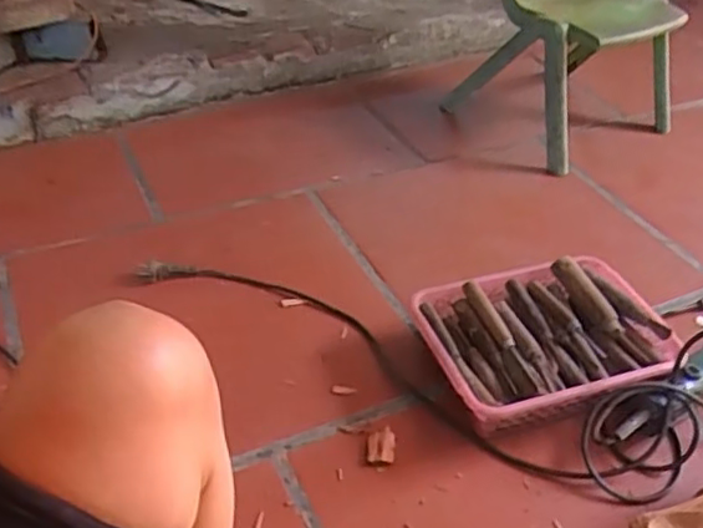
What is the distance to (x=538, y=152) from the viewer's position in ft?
4.718

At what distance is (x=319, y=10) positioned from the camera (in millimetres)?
2061

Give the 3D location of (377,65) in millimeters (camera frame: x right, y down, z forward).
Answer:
(62, -466, 1741)

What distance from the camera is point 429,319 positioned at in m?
0.991

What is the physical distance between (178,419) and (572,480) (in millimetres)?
612

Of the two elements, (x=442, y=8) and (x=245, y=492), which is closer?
(x=245, y=492)

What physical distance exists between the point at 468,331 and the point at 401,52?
96.0 cm

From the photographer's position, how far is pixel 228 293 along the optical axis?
3.665 ft

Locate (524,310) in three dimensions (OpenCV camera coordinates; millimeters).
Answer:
(236, 64, 1000)

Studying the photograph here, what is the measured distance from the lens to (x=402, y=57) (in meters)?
1.754

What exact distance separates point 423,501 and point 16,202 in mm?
904

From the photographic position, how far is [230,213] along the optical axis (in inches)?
50.62

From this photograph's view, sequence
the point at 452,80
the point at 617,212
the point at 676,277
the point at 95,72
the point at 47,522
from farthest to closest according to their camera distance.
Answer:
1. the point at 452,80
2. the point at 95,72
3. the point at 617,212
4. the point at 676,277
5. the point at 47,522

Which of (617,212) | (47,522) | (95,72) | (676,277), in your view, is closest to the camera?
(47,522)

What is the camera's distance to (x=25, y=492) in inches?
14.79

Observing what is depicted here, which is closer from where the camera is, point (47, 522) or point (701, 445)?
point (47, 522)

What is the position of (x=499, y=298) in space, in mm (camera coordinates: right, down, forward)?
(212, 49, 1050)

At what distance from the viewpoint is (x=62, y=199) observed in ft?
4.240

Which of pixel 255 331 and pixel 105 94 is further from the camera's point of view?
pixel 105 94

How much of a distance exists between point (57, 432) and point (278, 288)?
745 mm

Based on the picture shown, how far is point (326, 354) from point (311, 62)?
863 mm

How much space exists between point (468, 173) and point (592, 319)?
0.440 metres

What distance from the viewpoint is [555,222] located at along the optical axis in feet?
4.164
